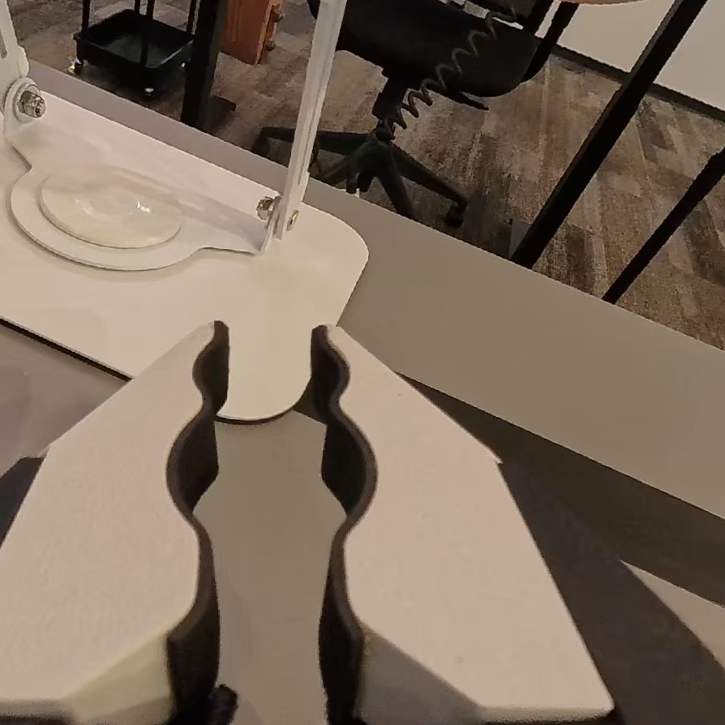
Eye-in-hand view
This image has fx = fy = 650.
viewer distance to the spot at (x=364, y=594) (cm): 7.4
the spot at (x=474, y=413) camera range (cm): 28.5
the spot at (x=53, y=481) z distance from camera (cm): 8.4
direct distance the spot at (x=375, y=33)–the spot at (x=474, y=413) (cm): 138.7
